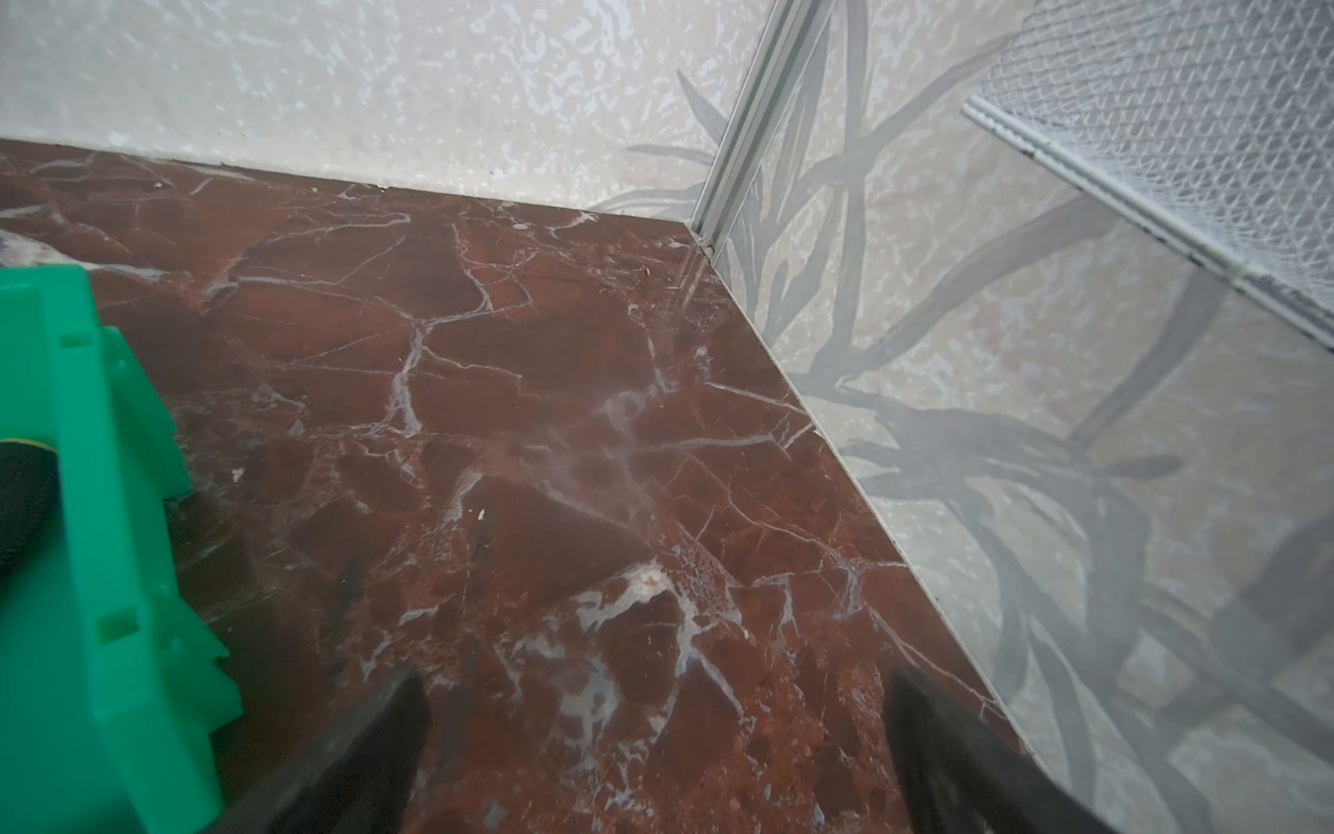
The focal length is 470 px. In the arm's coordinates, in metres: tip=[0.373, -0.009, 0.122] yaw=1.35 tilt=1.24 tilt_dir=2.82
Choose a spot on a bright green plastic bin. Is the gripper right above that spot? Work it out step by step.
Bright green plastic bin: at (118, 696)
Spot straight below the gripper: (561, 785)
Offset right in the picture: about -0.104 m
Offset up in the picture: about 0.000 m
Picture right, in the arm's axes = (cos(yaw), sin(yaw)) = (cos(1.35), sin(1.35)) = (0.219, 0.976)
Picture up, in the arm's axes = (-sin(yaw), cos(yaw)) = (-0.976, 0.219)
Move = offset right * picture right + offset up * picture up = -0.104 * (0.219, 0.976) + 0.000 * (-0.976, 0.219) = (-0.023, -0.102) m
New position = tip + move = (0.373, -0.009) + (-0.023, -0.102) = (0.350, -0.111) m
Distance to move = sqrt((-0.023)^2 + (-0.102)^2) = 0.105 m
Lined up (within 0.02 m)? 0.105 >= 0.02, so no
